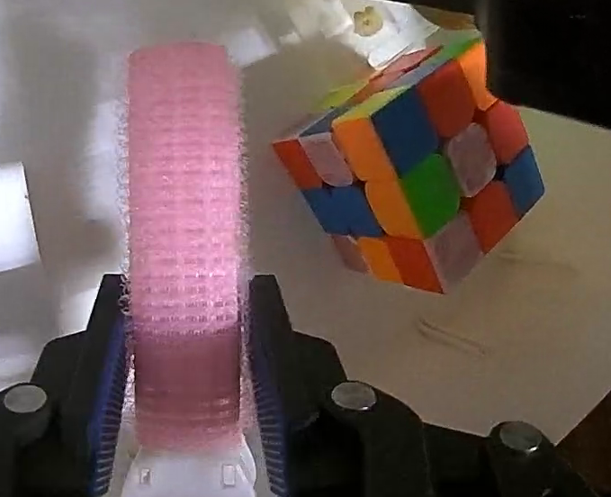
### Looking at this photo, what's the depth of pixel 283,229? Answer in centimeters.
about 17.8 cm

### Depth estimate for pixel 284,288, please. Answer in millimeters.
about 181 mm

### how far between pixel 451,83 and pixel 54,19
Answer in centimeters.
about 11.1 cm

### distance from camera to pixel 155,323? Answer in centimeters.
about 9.6 cm

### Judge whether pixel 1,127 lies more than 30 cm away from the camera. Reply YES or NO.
NO

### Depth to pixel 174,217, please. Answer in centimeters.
about 9.6 cm

